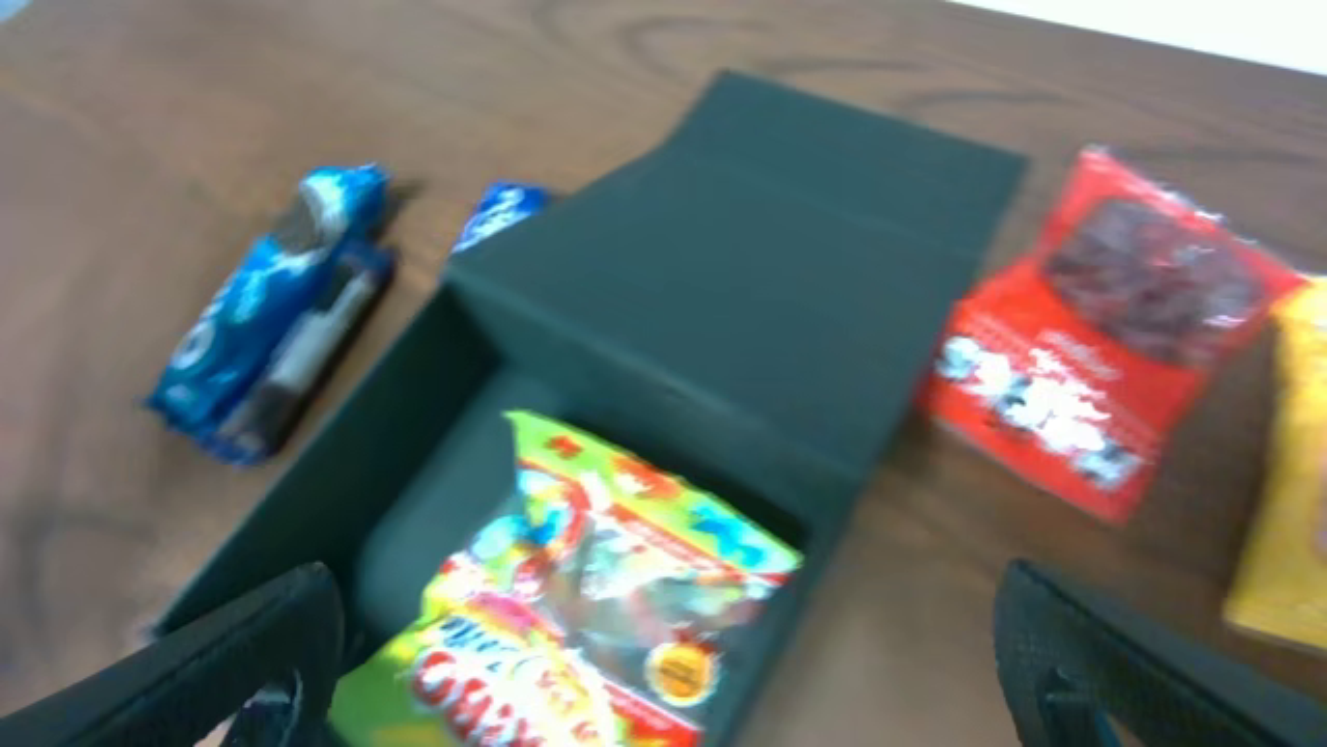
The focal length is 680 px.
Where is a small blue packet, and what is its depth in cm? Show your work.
Pixel: (270, 291)
Opposite edges: (169, 425), (371, 164)
Span in the image = √((371 − 169)² + (425 − 164)²) = 330 px
Real span ≈ 18.4 cm
Depth = focal length × real span / span in the image = 680 × 18.4 / 330 = 37.9 cm
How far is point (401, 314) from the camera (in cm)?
39.6
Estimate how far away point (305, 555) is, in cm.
29.8
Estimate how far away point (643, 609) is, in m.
0.276
